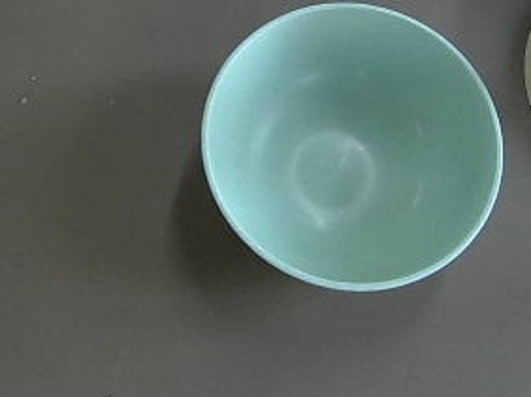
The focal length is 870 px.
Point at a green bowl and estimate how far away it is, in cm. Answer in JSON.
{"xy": [353, 136], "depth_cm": 43.8}
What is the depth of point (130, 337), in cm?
41.7
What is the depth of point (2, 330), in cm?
41.8
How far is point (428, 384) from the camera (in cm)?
40.8
